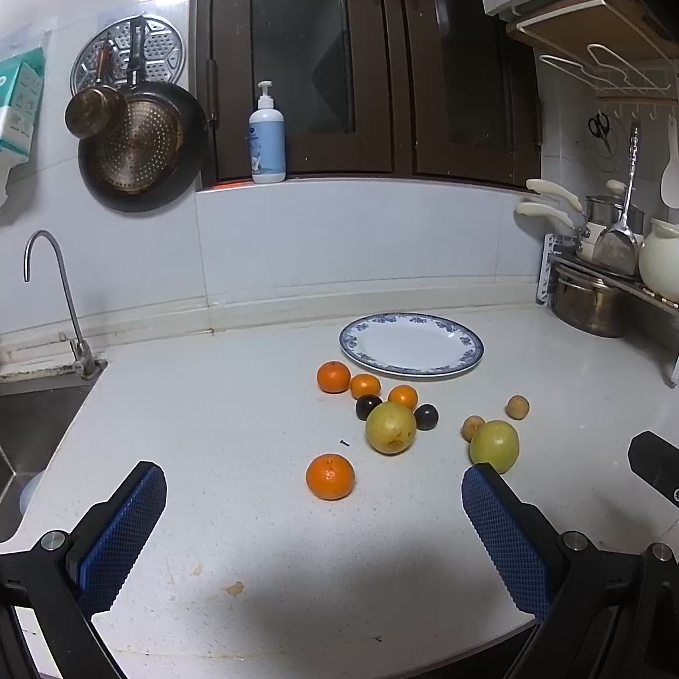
Operator: Planning a pinch grasp: is the lone orange near (330, 476) narrower than the 2cm finger gap? Answer yes or no.
Robot: No.
Operator: How far is the blue-rimmed white plate near (412, 349) from the lone orange near (330, 476), in cm? Roughly is fine. Tell me briefly.
Robot: Approximately 30cm.
Operator: Depth of the lone orange near (330, 476) from the viewer, in cm? Roughly is fine. Tell me briefly.
Robot: Depth: 27cm.
Operator: how far away is the blue-rimmed white plate near (412, 349) from the camera in this shot
Give it in cm. Roughly is fine. Answer in a sentence.
Robot: I'd estimate 52cm.
